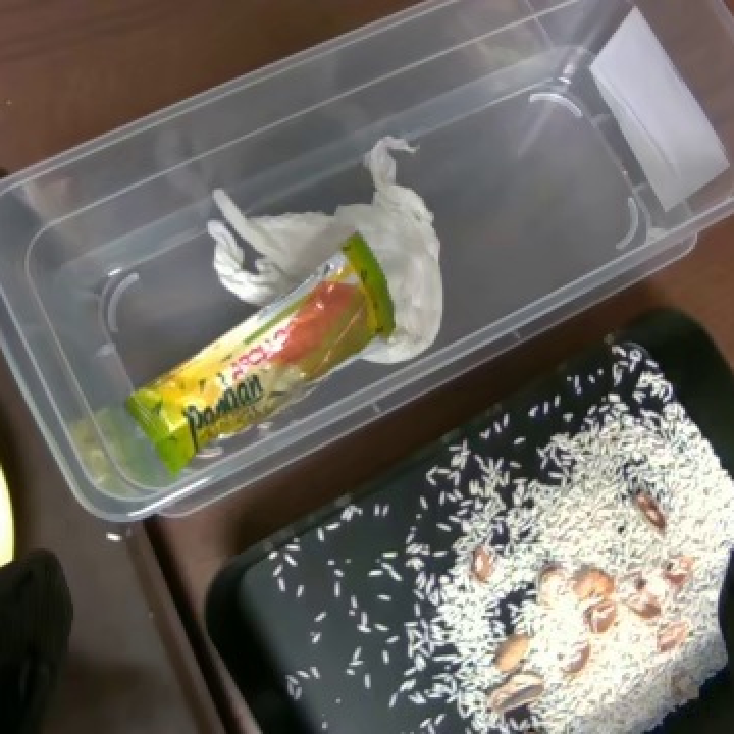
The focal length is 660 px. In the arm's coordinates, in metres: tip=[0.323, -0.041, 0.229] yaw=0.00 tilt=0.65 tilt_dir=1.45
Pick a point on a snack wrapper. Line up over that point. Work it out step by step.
Snack wrapper: pixel (249, 376)
Where the gripper would land: (339, 538)
Error right in the picture ≈ -0.044 m
Error up in the picture ≈ 0.075 m
Picture right, in the arm's axes = (cos(yaw), sin(yaw)) = (cos(0.00), sin(0.00)) = (1.000, 0.000)
Picture up, in the arm's axes = (-sin(yaw), cos(yaw)) = (0.000, 1.000)
Move = error right * picture right + error up * picture up = -0.044 * (1.000, 0.000) + 0.075 * (0.000, 1.000) = (-0.044, 0.075) m
Goal = tip + move = (0.323, -0.041) + (-0.044, 0.075) = (0.279, 0.034) m
Length of the move = sqrt((-0.044)^2 + 0.075^2) = 0.087 m
Lined up before moving (within 0.02 m)? 0.087 >= 0.02, so no
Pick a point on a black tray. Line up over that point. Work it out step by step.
Black tray: pixel (253, 624)
Where the gripper would land: (339, 538)
Error right in the picture ≈ -0.039 m
Error up in the picture ≈ -0.040 m
Picture right, in the arm's axes = (cos(yaw), sin(yaw)) = (cos(0.00), sin(0.00)) = (1.000, 0.000)
Picture up, in the arm's axes = (-sin(yaw), cos(yaw)) = (0.000, 1.000)
Move = error right * picture right + error up * picture up = -0.039 * (1.000, 0.000) + (-0.040) * (0.000, 1.000) = (-0.039, -0.040) m
Goal = tip + move = (0.323, -0.041) + (-0.039, -0.040) = (0.284, -0.081) m
Length of the move = sqrt((-0.039)^2 + (-0.040)^2) = 0.056 m
Lined up before moving (within 0.02 m)? 0.056 >= 0.02, so no
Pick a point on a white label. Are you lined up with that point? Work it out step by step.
White label: pixel (665, 125)
Where the gripper would land: (339, 538)
Error right in the picture ≈ 0.159 m
Error up in the picture ≈ 0.206 m
Picture right, in the arm's axes = (cos(yaw), sin(yaw)) = (cos(0.00), sin(0.00)) = (1.000, 0.000)
Picture up, in the arm's axes = (-sin(yaw), cos(yaw)) = (0.000, 1.000)
Move = error right * picture right + error up * picture up = 0.159 * (1.000, 0.000) + 0.206 * (0.000, 1.000) = (0.159, 0.206) m
Goal = tip + move = (0.323, -0.041) + (0.159, 0.206) = (0.482, 0.165) m
Length of the move = sqrt(0.159^2 + 0.206^2) = 0.260 m
Lined up (within 0.02 m)? 0.260 >= 0.02, so no
